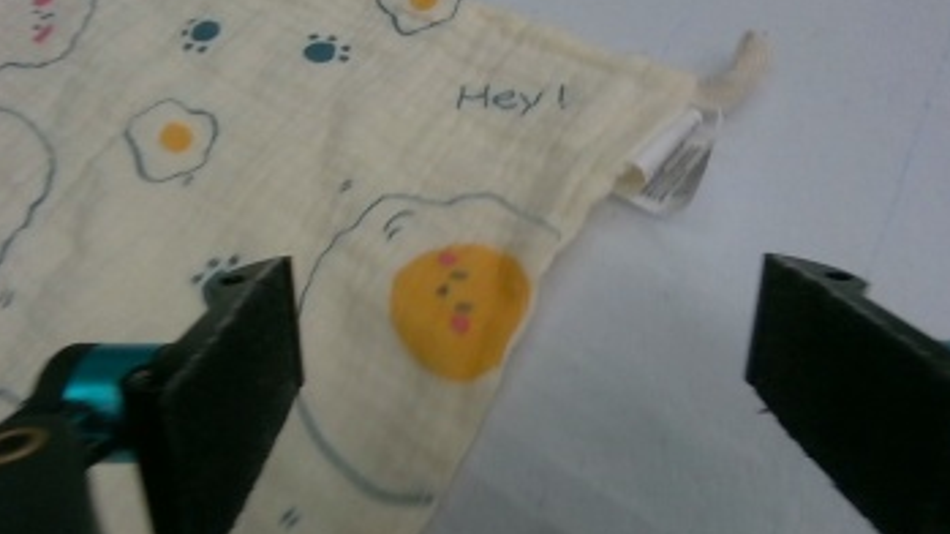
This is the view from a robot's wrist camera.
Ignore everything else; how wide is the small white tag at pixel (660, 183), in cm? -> approx. 1.5 cm
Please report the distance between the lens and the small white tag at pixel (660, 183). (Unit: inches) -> approx. 6.2 in
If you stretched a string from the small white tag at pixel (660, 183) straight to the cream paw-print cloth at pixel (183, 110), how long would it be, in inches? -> approx. 5.8 in
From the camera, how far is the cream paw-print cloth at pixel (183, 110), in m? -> approx. 0.187 m
